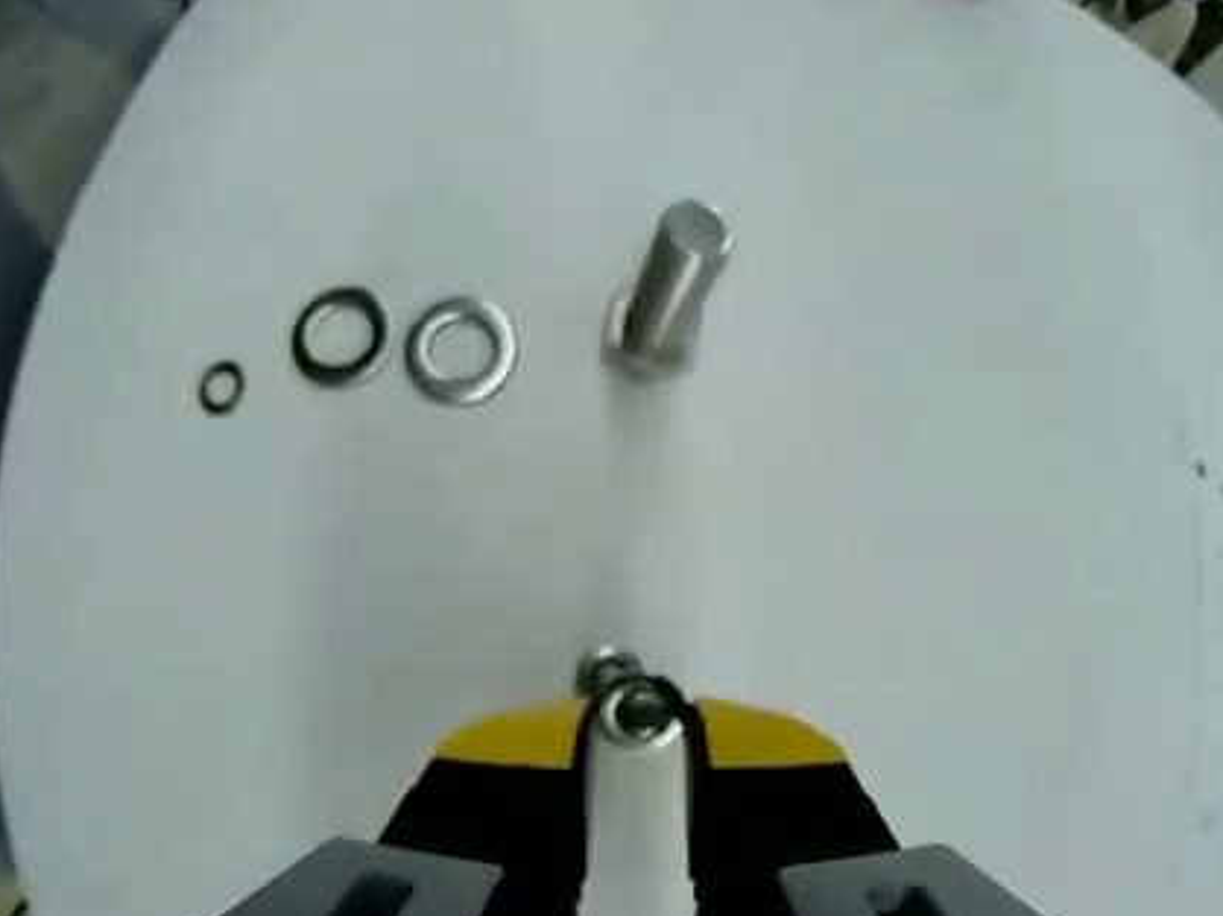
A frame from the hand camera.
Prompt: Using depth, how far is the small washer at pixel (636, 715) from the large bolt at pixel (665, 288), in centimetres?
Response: Roughly 10.0 cm.

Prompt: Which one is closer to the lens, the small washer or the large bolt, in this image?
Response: The small washer.

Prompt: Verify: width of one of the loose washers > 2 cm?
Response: Yes.

